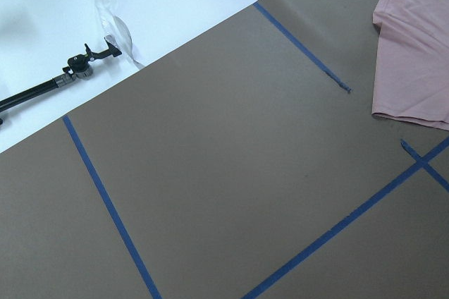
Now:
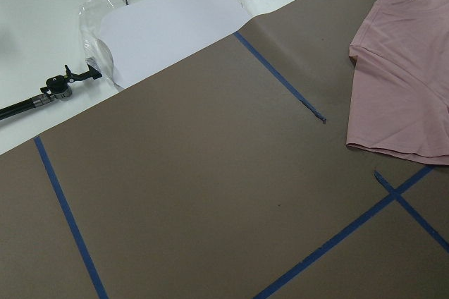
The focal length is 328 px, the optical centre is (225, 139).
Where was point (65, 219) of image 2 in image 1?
[99, 194]
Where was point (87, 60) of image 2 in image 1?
[106, 37]
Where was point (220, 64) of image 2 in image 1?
[241, 37]
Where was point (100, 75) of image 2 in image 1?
[120, 53]
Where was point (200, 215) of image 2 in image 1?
[229, 187]
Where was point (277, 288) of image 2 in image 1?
[307, 254]
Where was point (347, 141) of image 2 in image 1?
[373, 110]
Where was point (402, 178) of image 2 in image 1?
[429, 146]
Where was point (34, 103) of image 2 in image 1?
[57, 83]
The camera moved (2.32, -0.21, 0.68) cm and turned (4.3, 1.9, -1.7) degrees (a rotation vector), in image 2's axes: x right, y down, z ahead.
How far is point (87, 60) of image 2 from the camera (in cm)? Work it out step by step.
In image 1: (106, 37)
Lens distortion: small
Without the rotation = (106, 37) rotated by (-4.3, -1.9, 1.7) degrees = (99, 59)
Parallax in x = 99 − 87 = 12 px
Pixels from centre = 99 − 225 = -126 px
Depth = (focal length × move right − pixels from centre × move ahead) / parallax = (328 × 2.32 − (-126) × 0.68) / 12 = (760.96 − (-85.68)) / 12 = 846.64 / 12 = 70.6 cm
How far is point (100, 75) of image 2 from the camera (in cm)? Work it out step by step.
In image 1: (120, 53)
Lens distortion: small
Without the rotation = (120, 53) rotated by (-4.3, -1.9, 1.7) degrees = (112, 75)
Parallax in x = 112 − 100 = 12 px
Pixels from centre = 112 − 225 = -113 px
Depth = (focal length × move right − pixels from centre × move ahead) / parallax = (328 × 2.32 − (-113) × 0.68) / 12 = (760.96 − (-76.84)) / 12 = 837.8 / 12 = 69.8 cm
